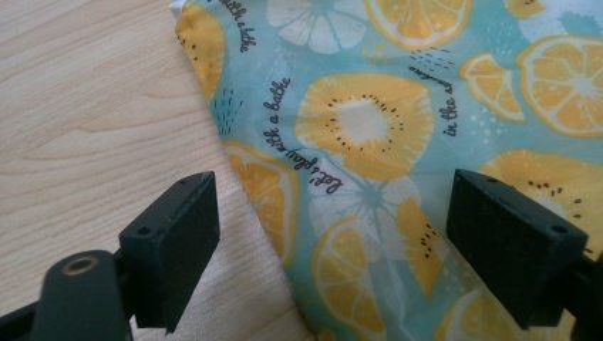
the point at (90, 155) camera range (inches): 4.9
pixel of the bag: (398, 121)
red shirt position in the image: No red shirt in this image.
the point at (51, 262) ↔ the point at (582, 94) distance (inches): 7.7
